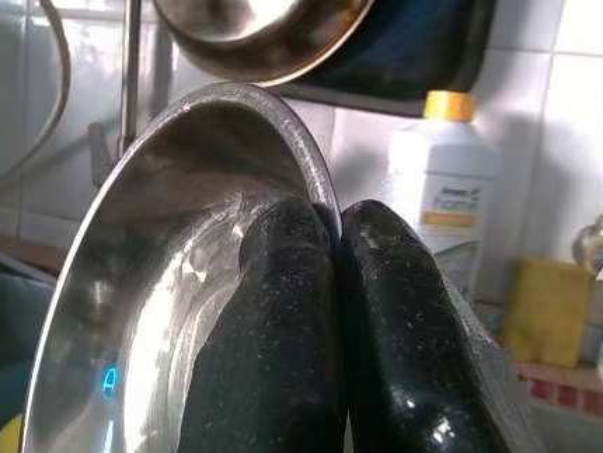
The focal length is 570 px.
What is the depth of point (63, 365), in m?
0.20
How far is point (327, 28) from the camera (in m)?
0.48
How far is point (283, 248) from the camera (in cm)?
7.6
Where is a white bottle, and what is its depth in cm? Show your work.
Pixel: (443, 166)
Endpoints: (386, 178), (489, 199)
Size in the image = √((489 - 386)² + (199 - 178)²) = 105 px
Physical size ≈ 8.4 cm
Distance from the camera = focal length · physical size / size in the image = 570 · 8.4 / 105 = 45.6 cm
